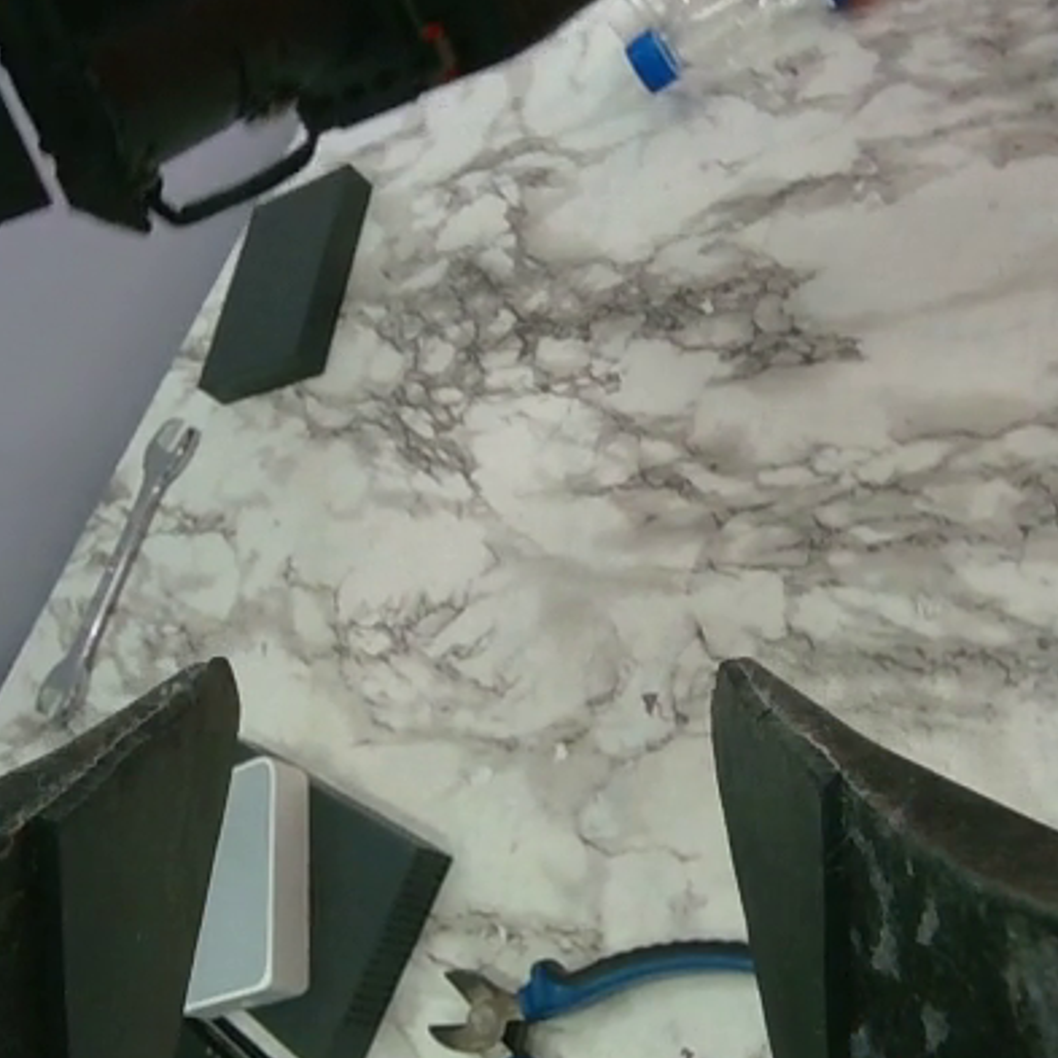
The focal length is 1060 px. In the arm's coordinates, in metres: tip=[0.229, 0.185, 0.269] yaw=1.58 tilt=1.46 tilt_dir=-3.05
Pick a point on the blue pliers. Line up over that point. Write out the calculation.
Blue pliers: at (499, 1021)
Going straight down, the gripper lands at: (968, 964)
Gap right in the picture ≈ -0.168 m
Gap up in the picture ≈ -0.003 m
Picture right, in the arm's axes = (cos(yaw), sin(yaw)) = (cos(1.58), sin(1.58)) = (-0.009, 1.000)
Picture up, in the arm's axes = (-sin(yaw), cos(yaw)) = (-1.000, -0.009)
Move = gap right * picture right + gap up * picture up = -0.168 * (-0.009, 1.000) + (-0.003) * (-1.000, -0.009) = (0.005, -0.168) m
Goal = tip + move = (0.229, 0.185) + (0.005, -0.168) = (0.234, 0.017) m
Distance to move = sqrt(0.005^2 + (-0.168)^2) = 0.168 m
Lined up already (within 0.02 m)? 0.168 >= 0.02, so no
